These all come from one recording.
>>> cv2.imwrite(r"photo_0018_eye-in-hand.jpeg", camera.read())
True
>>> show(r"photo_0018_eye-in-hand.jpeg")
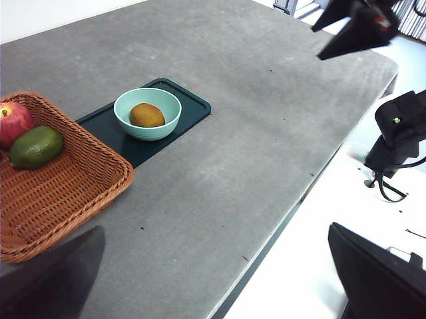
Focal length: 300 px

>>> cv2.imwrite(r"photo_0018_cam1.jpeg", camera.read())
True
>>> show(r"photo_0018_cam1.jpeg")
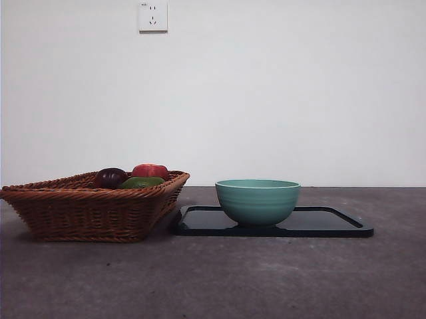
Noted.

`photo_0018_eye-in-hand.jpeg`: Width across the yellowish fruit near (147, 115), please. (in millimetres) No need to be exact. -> Around 61 millimeters across.
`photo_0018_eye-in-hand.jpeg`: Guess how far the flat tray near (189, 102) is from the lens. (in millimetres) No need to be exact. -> Around 668 millimeters.
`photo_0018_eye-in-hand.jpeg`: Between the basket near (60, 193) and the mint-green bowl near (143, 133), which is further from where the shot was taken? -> The mint-green bowl.
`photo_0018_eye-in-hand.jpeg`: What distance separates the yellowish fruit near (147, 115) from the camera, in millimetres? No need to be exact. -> 554 millimeters or so.
